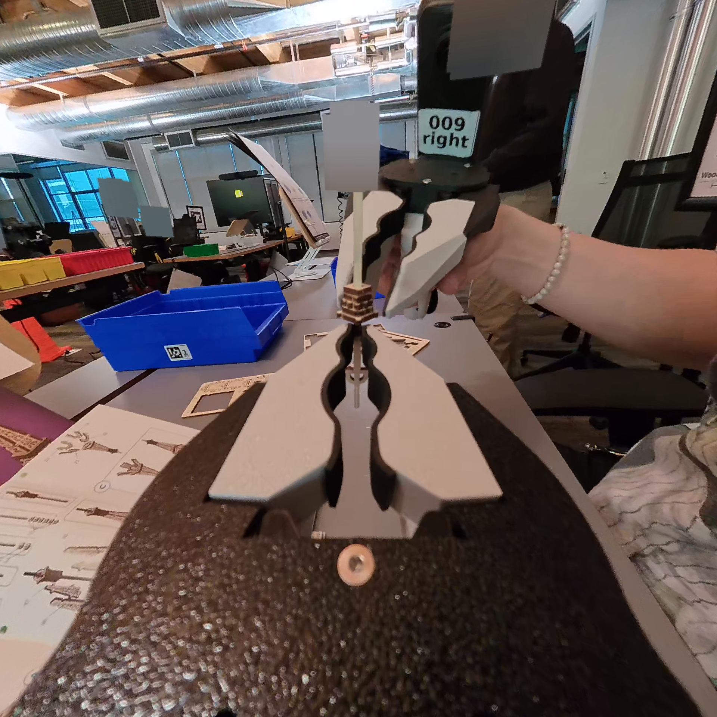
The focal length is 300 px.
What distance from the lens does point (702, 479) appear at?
0.180m

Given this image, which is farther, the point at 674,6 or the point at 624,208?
the point at 674,6

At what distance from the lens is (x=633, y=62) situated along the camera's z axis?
9.033 feet

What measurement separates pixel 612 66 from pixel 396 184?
4.347 m

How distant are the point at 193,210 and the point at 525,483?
5047 millimetres

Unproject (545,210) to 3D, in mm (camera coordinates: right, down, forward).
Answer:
(660, -523, 1059)

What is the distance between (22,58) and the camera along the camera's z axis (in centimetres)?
302.6

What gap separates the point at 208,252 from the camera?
3.106m

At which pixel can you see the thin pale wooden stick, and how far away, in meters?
[356, 232], 0.127 meters

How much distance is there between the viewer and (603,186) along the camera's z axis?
3148 millimetres

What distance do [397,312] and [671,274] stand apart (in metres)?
0.264

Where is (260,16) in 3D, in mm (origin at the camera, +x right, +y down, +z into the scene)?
(-893, -3099, 2729)

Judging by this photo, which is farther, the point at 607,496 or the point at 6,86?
the point at 6,86

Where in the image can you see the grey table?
(446, 368)

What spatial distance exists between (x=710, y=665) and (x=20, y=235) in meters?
2.813

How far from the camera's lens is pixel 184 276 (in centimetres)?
315.5

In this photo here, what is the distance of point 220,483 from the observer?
67mm

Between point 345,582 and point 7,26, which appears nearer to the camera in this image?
point 345,582

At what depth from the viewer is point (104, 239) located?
4.203 metres
